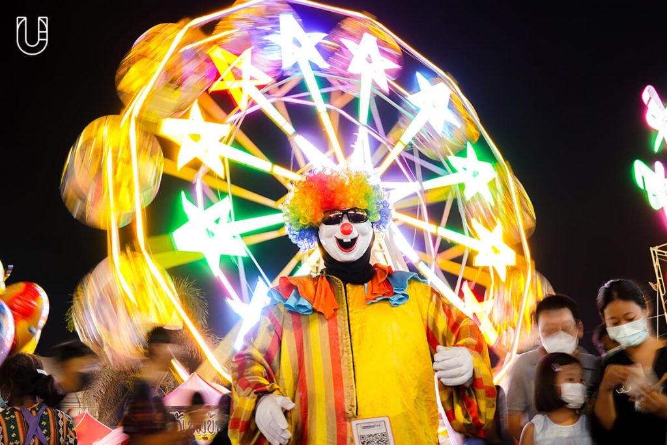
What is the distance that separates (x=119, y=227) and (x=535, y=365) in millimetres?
4031

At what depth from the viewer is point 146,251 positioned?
6.22 m

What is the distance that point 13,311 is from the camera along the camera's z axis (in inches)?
250

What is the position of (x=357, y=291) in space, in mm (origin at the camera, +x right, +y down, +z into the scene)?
(97, 283, 2871)

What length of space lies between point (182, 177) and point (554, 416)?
5088mm

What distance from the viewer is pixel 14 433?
3.03 metres

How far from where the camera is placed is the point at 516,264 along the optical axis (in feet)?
23.9

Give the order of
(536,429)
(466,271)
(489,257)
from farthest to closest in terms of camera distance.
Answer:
(466,271) > (489,257) > (536,429)

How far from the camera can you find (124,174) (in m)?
6.42

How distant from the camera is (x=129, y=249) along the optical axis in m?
6.28

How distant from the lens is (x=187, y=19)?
689cm

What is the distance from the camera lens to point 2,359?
16.3ft

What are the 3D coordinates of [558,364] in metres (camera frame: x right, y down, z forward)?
(1.01, 0.64, 3.15)

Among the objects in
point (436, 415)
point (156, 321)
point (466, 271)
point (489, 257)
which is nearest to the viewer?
point (436, 415)

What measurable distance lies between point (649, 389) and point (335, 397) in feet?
4.13

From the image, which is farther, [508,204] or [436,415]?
[508,204]

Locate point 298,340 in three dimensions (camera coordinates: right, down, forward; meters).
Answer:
(-0.14, 0.46, 2.75)

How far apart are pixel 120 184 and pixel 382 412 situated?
450 cm

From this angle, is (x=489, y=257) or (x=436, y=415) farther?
(x=489, y=257)

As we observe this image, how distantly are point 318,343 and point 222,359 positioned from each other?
365 cm

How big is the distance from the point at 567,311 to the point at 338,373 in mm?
1692

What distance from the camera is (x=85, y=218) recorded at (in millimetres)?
6703

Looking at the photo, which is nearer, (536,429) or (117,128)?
(536,429)
